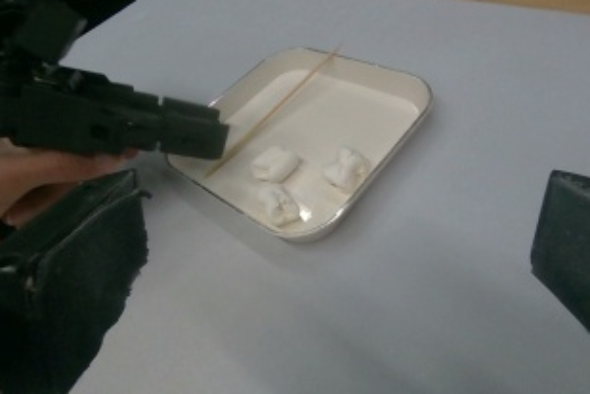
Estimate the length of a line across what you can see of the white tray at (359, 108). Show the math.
True span ≈ 15.3 cm
Opposite edges: (230, 205), (428, 87)
Span in the image = √((428 − 230)² + (205 − 87)²) = 230 px
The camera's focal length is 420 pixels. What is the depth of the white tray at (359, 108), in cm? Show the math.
Distance = focal length × true span ÷ span in the image = 420 × 15.3 ÷ 230 = 27.9 cm
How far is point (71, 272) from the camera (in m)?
0.064
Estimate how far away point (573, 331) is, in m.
0.174
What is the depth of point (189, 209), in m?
0.278
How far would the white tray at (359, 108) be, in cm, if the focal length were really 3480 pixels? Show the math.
Distance = focal length × true span ÷ span in the image = 3480 × 15.3 ÷ 230 = 231.5 cm
